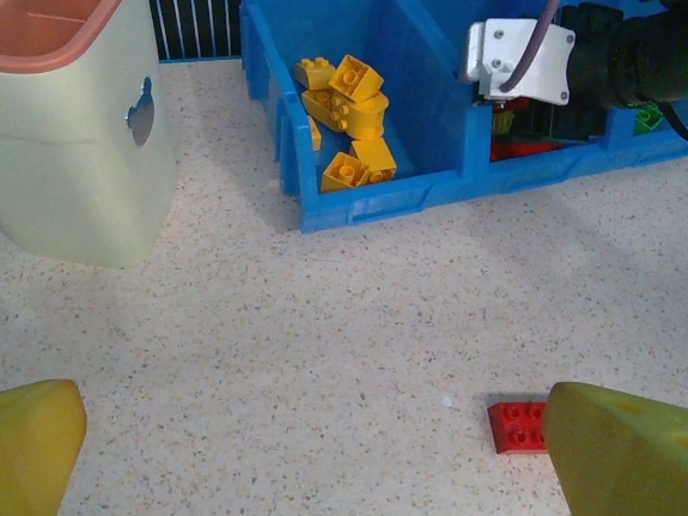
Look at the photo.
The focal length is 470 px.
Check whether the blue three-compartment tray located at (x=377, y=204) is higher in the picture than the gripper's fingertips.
Yes

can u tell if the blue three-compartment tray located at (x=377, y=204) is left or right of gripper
Right

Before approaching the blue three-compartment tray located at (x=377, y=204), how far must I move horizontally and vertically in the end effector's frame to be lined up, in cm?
Right: 5.4 cm, down: 8.0 cm

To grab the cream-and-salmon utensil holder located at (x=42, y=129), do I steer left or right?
Left

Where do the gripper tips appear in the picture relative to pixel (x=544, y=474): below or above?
Above

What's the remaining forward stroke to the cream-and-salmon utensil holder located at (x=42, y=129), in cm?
Roughly 17.8 cm

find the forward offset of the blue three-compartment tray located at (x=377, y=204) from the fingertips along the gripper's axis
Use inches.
Roughly 11.5 in

